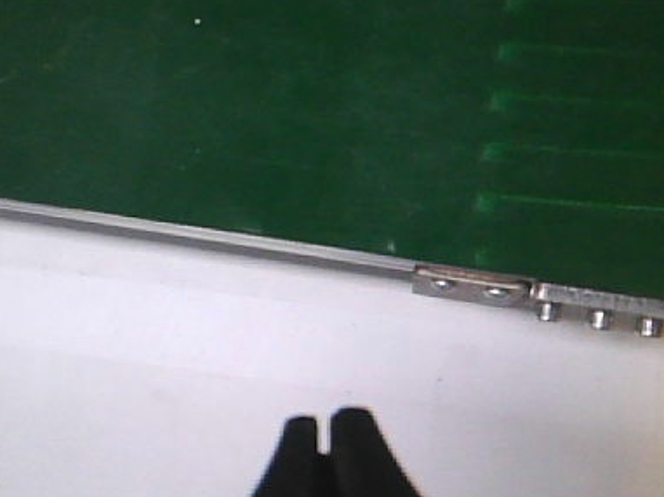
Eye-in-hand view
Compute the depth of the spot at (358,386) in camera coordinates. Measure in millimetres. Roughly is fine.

approx. 309 mm

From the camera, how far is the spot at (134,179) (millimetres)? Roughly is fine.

approx. 251 mm

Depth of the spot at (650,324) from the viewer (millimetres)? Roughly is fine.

approx. 246 mm

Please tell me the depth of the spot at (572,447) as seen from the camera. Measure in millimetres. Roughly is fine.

approx. 301 mm

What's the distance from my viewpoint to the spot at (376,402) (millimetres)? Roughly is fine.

approx. 308 mm

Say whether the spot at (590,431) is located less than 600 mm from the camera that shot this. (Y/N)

Y

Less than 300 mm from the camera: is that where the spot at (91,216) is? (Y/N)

Y

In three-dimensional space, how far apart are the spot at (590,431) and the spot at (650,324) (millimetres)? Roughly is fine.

approx. 69 mm

